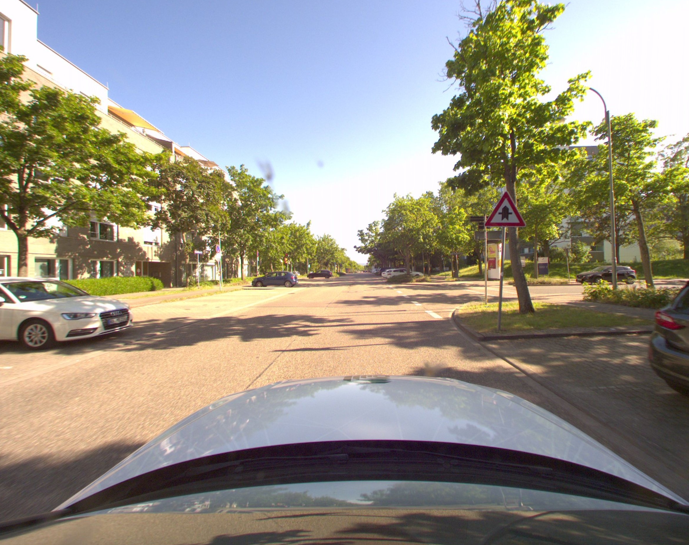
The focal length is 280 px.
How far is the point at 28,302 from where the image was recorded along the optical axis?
6.31 meters

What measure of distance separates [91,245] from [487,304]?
23.6m

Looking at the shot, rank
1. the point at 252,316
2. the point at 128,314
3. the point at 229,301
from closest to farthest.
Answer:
1. the point at 128,314
2. the point at 252,316
3. the point at 229,301

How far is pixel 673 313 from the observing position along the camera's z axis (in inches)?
105

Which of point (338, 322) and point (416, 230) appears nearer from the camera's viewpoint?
point (338, 322)

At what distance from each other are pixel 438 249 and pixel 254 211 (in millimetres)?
30169

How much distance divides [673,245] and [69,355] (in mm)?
83949

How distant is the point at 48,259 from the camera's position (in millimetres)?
17253

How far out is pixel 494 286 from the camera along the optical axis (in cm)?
2270

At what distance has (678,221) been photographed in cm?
2961

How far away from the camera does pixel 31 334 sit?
6273mm

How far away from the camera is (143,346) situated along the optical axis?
245 inches

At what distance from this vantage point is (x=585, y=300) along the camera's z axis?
1035cm

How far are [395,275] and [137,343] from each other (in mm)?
26990

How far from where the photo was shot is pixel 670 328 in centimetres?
267

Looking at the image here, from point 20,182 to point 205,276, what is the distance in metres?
23.0

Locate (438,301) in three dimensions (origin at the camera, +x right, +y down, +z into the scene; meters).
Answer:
(4.24, 1.28, 12.47)

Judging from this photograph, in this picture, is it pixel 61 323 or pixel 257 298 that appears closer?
pixel 61 323

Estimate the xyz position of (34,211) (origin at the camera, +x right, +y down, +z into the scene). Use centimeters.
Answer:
(-1189, -232, 1176)

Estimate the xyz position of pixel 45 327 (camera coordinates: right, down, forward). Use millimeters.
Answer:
(-6005, 1083, 6192)

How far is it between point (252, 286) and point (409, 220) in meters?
15.5

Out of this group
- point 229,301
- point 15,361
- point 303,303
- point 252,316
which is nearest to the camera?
point 15,361

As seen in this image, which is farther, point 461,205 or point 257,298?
point 461,205
